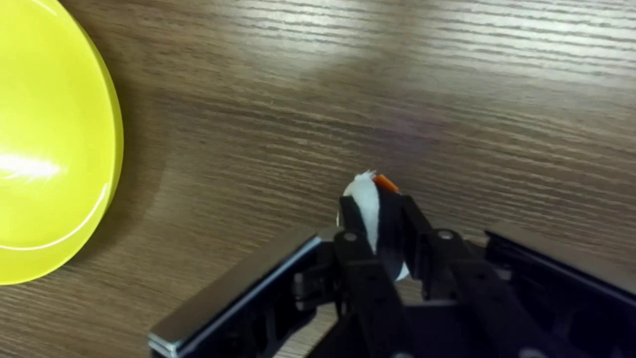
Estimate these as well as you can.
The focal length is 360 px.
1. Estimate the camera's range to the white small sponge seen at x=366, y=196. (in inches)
Approx. 6.0 in.
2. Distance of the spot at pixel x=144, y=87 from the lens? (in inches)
Approx. 7.8 in.
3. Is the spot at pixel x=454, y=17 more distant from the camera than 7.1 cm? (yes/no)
Yes.
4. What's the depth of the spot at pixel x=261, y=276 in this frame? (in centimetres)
Approx. 10.4 cm.
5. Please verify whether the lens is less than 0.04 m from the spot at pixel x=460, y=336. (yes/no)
No.
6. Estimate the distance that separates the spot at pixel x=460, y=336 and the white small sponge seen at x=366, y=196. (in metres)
Approx. 0.075 m.
